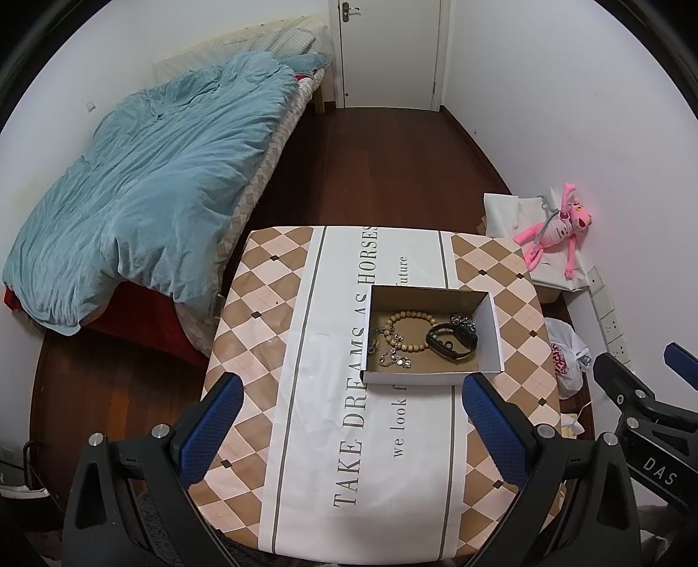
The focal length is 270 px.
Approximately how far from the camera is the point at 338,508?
0.867ft

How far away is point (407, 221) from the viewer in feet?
3.776

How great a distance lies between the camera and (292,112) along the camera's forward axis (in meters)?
0.952

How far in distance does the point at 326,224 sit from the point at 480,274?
32.73 inches

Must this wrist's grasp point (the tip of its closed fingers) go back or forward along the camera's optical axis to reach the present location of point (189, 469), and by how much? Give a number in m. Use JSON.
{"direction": "back", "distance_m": 0.072}

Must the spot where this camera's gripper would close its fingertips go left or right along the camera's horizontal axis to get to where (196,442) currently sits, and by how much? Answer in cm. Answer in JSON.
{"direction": "left", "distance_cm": 4.9}

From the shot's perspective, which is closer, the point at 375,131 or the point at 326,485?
the point at 326,485

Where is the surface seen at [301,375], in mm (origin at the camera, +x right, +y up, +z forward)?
(-69, -112, 364)

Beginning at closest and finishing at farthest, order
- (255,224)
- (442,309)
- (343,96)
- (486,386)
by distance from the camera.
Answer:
(486,386)
(442,309)
(255,224)
(343,96)

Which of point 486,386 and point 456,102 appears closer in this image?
point 486,386

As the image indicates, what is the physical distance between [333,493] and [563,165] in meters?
1.200

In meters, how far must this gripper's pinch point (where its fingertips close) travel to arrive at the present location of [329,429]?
0.241

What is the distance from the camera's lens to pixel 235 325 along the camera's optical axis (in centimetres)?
40.7

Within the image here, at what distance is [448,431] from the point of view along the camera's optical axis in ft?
1.028

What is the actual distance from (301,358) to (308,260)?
0.592ft

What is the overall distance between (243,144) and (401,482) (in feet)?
2.481

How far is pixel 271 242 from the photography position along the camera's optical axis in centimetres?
49.8

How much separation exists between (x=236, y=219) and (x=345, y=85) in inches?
77.78

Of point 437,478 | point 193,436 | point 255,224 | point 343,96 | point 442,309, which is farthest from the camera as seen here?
point 343,96

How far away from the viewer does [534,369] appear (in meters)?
0.345

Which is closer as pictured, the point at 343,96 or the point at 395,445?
the point at 395,445

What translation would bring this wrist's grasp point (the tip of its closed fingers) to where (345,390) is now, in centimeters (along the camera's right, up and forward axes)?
(-0.5, -9.4, 22.1)

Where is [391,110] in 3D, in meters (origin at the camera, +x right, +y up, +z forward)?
(0.358, 1.611, 1.904)

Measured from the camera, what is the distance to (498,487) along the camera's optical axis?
10.21 inches

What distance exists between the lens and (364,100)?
1861mm

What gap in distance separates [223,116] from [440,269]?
2.548ft

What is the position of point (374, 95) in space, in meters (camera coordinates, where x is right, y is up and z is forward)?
(0.207, 1.714, 1.819)
